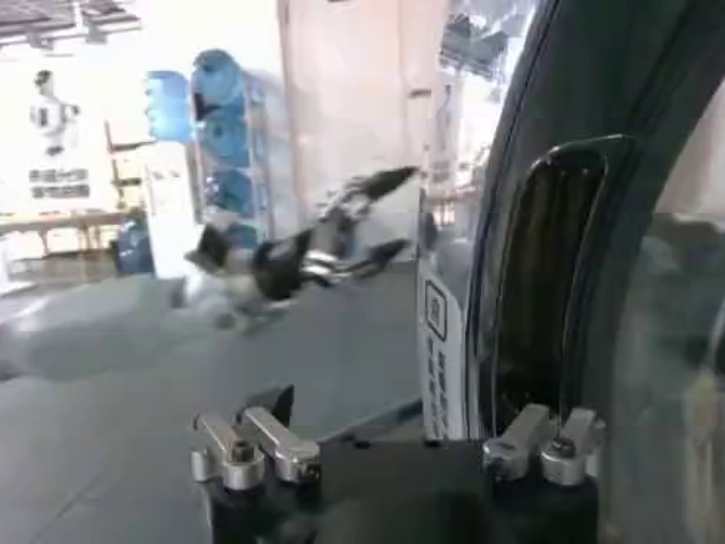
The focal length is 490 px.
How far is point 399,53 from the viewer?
294.5cm

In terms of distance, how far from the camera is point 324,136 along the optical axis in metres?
3.025

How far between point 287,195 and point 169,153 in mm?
719

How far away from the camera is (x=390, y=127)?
3.010 metres

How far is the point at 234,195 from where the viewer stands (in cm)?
288.1

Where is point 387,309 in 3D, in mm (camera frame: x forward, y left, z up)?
(2142, -109, -165)

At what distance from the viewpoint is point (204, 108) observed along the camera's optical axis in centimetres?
275.3

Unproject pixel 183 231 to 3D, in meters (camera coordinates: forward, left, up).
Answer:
(2.841, 1.037, 0.234)

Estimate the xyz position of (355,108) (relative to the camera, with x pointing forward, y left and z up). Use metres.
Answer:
(2.994, 0.046, 0.991)

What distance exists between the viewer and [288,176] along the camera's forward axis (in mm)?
3060

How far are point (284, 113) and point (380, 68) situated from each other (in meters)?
0.637

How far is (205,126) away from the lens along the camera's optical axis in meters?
2.767

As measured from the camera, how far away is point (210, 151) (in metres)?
2.817

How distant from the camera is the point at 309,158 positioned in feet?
9.988
